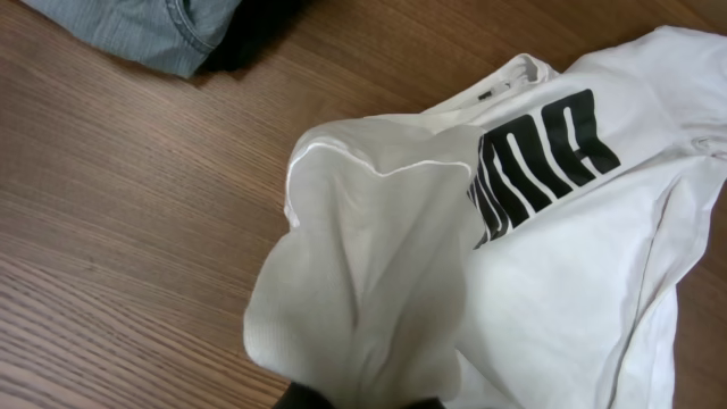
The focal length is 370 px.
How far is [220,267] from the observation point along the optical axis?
29.9cm

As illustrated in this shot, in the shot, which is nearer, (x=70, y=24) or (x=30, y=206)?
(x=70, y=24)

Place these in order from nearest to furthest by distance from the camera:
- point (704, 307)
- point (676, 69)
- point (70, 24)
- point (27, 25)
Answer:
point (70, 24) < point (27, 25) < point (676, 69) < point (704, 307)

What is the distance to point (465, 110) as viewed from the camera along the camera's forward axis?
33.0 centimetres

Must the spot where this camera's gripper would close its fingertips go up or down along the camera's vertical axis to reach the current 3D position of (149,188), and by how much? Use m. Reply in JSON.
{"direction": "up", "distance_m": 0.047}

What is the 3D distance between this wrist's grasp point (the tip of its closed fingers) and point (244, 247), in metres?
0.229

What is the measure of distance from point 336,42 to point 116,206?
22.1 cm

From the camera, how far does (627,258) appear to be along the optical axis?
356mm

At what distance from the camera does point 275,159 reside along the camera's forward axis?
0.306m

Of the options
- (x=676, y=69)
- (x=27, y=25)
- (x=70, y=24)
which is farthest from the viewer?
(x=676, y=69)

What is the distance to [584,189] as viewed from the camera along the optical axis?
0.350 m

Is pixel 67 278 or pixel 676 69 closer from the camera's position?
pixel 67 278

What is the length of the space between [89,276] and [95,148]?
9.9 cm

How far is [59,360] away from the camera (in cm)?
27.8

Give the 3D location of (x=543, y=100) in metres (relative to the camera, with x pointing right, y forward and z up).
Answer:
(0.166, 0.339, 0.097)

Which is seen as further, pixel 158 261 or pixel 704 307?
pixel 704 307

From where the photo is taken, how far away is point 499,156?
0.333 m

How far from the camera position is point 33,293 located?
0.899 feet

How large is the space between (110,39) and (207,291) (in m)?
0.195

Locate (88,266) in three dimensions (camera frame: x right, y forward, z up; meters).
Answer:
(-0.213, 0.281, -0.047)

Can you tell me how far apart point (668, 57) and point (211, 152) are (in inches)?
17.35

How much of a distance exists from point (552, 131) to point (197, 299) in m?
0.345

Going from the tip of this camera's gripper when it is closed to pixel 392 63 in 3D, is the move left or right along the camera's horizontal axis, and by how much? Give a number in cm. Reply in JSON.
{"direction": "right", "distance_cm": 2.6}

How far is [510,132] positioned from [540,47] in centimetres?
9.4

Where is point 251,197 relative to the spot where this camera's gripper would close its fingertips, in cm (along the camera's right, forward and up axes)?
(-9.2, 20.8, 4.1)

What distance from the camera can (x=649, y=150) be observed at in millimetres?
364

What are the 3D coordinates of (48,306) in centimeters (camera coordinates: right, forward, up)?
(-23.9, 27.6, -7.6)
